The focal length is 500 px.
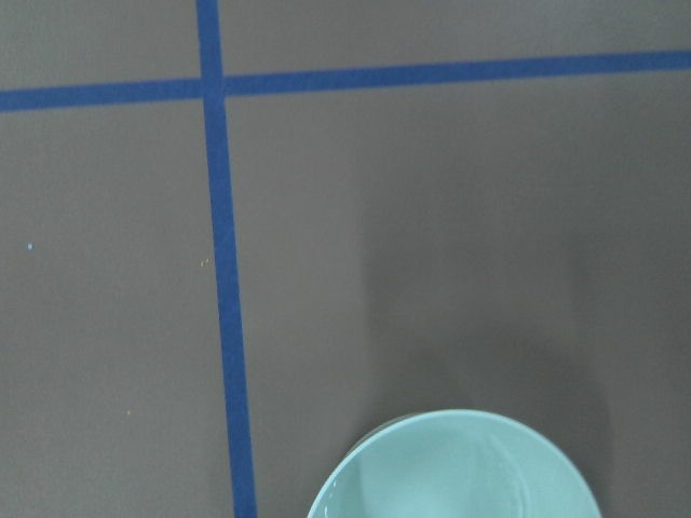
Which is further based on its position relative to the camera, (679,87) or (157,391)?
(679,87)

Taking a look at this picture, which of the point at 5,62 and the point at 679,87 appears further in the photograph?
the point at 679,87

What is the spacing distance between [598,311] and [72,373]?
248mm

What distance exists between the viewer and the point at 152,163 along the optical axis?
23.3 cm

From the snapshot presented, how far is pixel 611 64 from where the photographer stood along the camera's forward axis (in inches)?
9.91

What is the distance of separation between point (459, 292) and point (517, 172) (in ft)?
0.22

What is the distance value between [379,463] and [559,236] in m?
0.14

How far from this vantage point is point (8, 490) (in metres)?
0.22

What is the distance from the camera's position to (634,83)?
0.827 feet

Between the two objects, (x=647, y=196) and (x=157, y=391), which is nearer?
(x=157, y=391)

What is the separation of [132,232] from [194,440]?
0.326 ft

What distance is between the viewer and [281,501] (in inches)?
9.02

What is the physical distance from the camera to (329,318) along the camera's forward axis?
0.771 feet

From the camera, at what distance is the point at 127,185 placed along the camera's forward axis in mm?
231

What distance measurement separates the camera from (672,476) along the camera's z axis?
24.2cm

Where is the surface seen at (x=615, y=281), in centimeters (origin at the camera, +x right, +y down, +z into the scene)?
(13.3, 1.0, 24.6)

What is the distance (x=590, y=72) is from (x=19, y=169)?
0.28 metres

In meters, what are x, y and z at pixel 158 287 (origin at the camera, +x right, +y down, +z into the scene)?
(-0.086, 0.012, 0.230)

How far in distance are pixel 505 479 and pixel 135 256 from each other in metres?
0.20

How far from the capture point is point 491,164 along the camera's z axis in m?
0.24

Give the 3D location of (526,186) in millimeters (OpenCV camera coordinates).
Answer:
(88, -37, 245)
